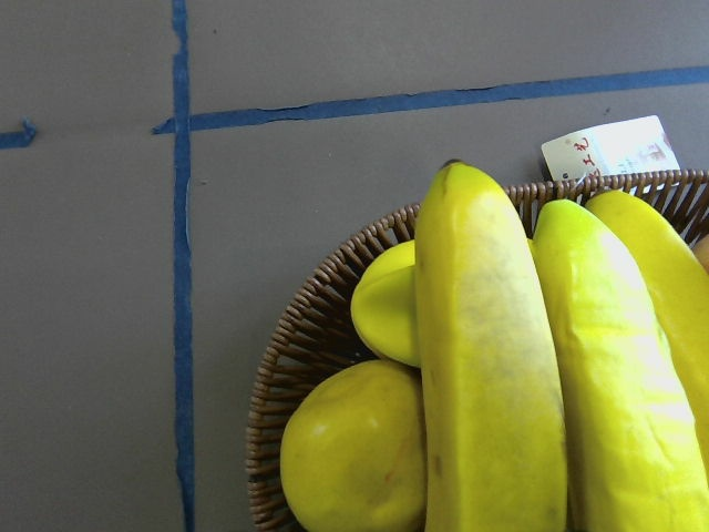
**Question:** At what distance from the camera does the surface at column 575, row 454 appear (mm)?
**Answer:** 133 millimeters

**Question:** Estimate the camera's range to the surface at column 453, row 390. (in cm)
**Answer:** 13.5 centimeters

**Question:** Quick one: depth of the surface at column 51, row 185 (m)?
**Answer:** 0.296 meters

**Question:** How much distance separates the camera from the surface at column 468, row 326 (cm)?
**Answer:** 13.6 centimeters

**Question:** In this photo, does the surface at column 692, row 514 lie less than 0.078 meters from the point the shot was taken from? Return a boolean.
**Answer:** false

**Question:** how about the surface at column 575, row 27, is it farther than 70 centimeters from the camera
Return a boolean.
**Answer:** false

